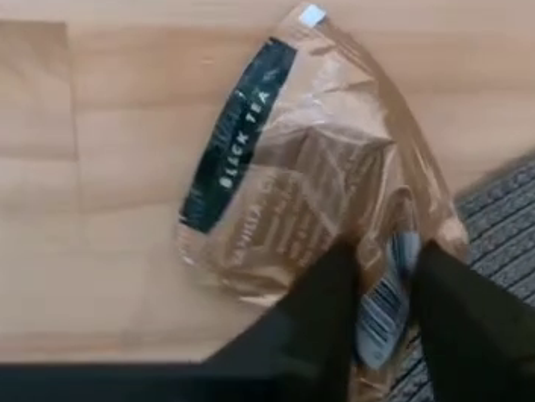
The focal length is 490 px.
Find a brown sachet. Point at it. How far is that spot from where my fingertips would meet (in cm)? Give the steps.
Where the fingertips would meet: pixel (385, 269), depth ≈ 11.0 cm
Brown sachet: pixel (317, 173), depth ≈ 9.3 cm
Ahead = object depth − fingertip depth = 9.3 − 11.0 = -1.7 cm
Right of the fingertips ≈ -1.4 cm
Down from the fingertips ≈ -2.1 cm
Total distance = √(ahead² + right² + down²) = √((-1.7)² + (-1.4)² + (-2.1)²) = 3.0 cm
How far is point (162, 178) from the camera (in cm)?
9.5
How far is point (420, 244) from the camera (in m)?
0.10
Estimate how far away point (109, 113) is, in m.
0.09
